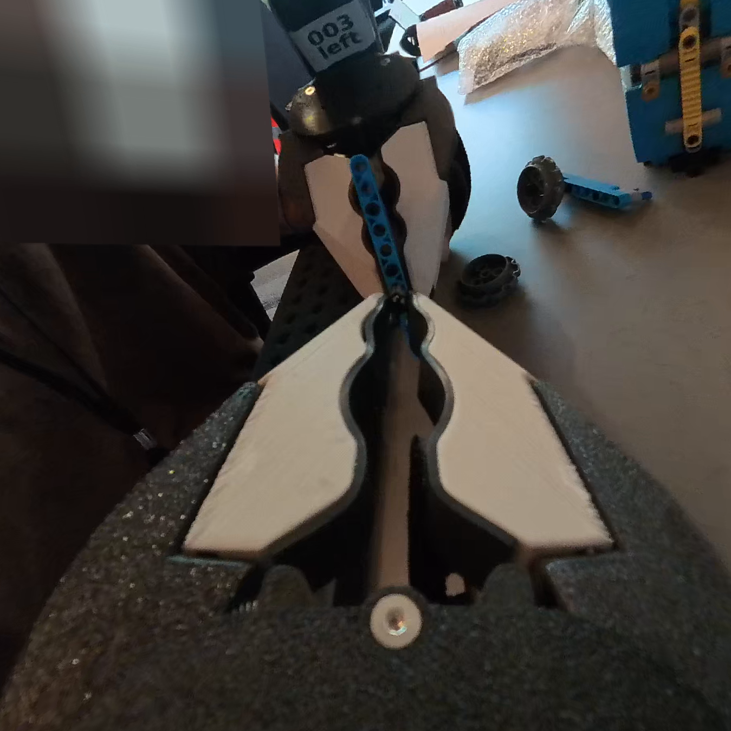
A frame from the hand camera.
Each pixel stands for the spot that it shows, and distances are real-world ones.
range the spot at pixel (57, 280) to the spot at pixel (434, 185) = 26cm
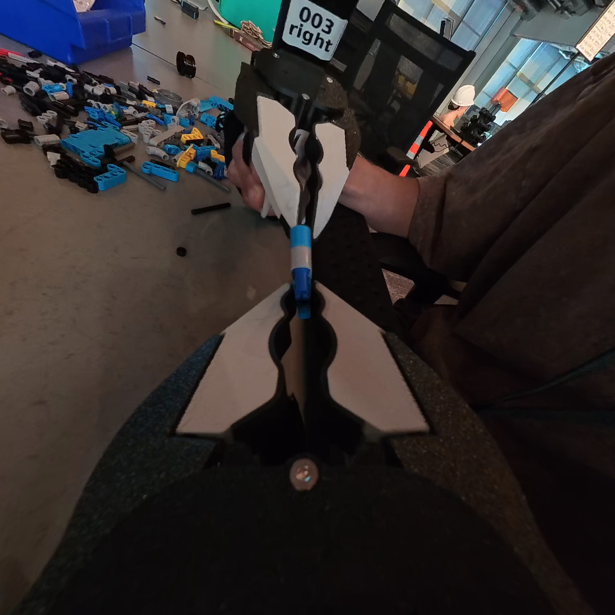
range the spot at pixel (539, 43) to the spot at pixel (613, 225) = 778cm
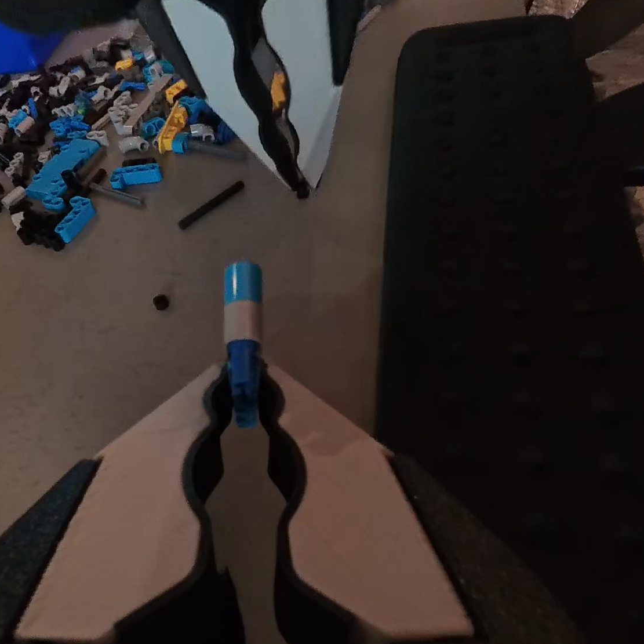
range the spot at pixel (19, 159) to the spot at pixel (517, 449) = 36cm
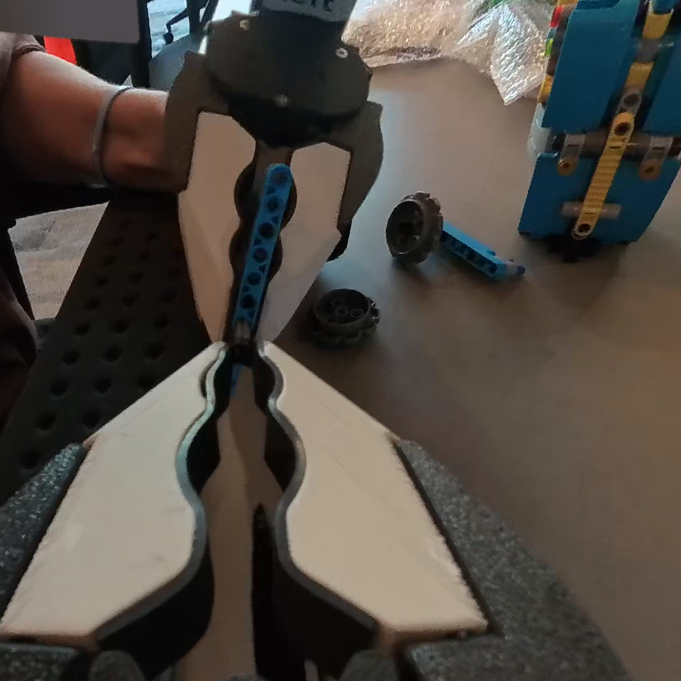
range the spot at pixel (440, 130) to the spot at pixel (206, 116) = 28cm
